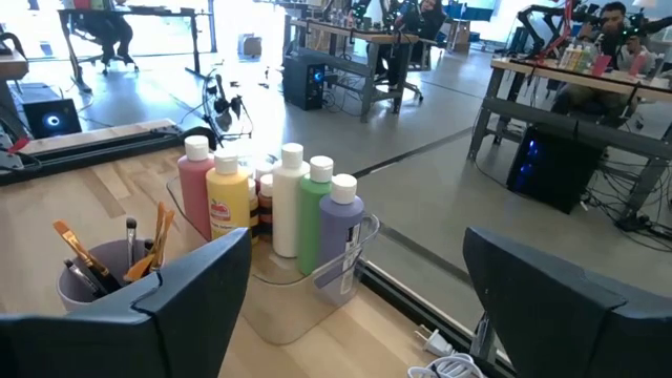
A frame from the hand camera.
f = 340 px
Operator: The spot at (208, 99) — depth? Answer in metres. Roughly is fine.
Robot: 2.49
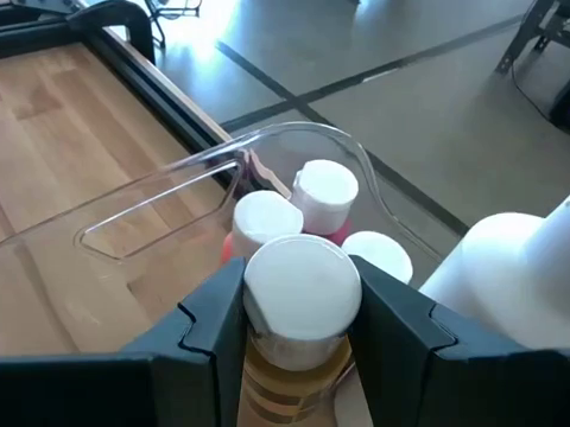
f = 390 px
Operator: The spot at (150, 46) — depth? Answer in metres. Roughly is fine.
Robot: 0.40
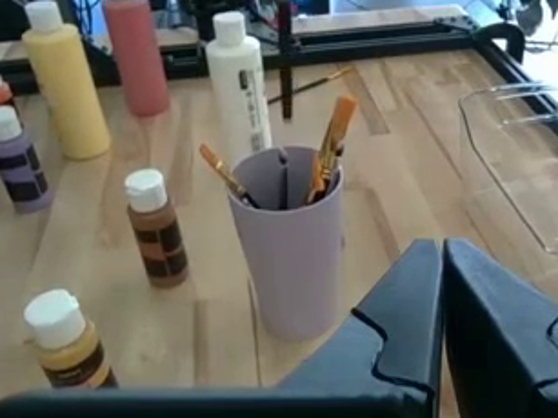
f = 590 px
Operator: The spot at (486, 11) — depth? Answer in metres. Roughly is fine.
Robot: 2.92
